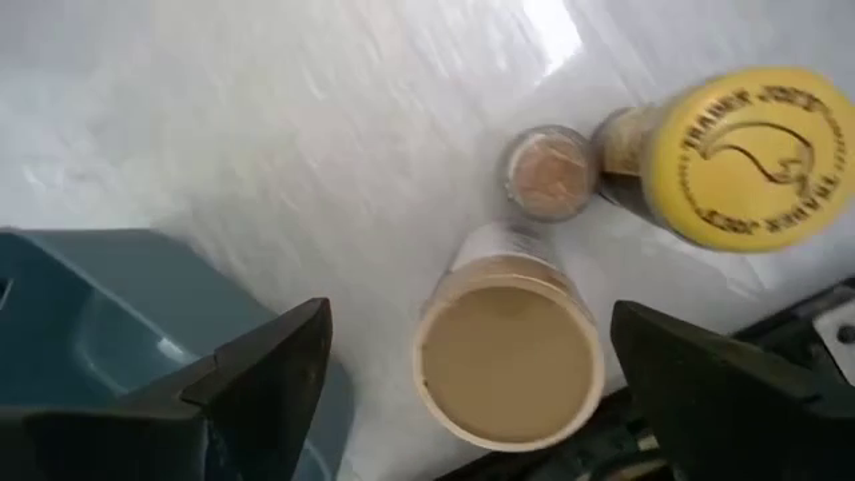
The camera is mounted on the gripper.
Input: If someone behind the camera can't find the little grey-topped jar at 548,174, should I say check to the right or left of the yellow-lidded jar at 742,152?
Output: left
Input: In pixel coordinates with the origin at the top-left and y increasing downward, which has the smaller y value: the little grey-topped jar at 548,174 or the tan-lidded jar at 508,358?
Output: the little grey-topped jar
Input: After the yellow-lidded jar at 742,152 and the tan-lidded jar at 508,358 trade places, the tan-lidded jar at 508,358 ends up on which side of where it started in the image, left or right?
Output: right
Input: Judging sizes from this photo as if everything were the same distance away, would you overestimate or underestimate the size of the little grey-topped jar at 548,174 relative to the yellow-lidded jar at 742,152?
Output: underestimate
